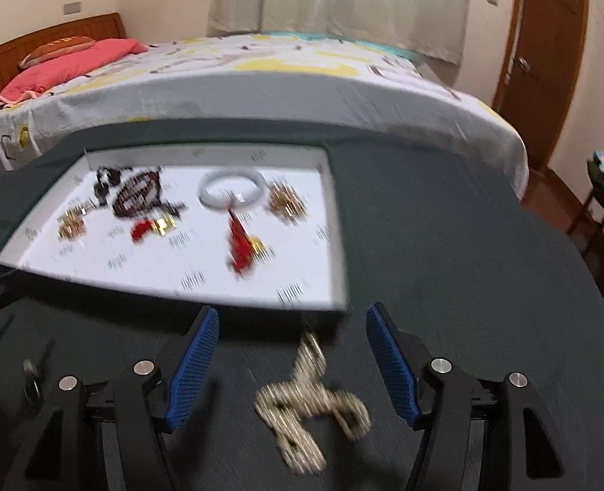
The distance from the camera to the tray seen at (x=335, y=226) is 214 mm.
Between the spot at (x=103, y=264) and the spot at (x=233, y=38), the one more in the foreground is the spot at (x=103, y=264).
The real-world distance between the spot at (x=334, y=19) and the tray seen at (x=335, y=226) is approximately 1750 mm.
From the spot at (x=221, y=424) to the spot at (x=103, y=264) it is 164 mm.
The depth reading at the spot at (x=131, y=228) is 230 mm.
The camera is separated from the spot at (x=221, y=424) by 129 mm.
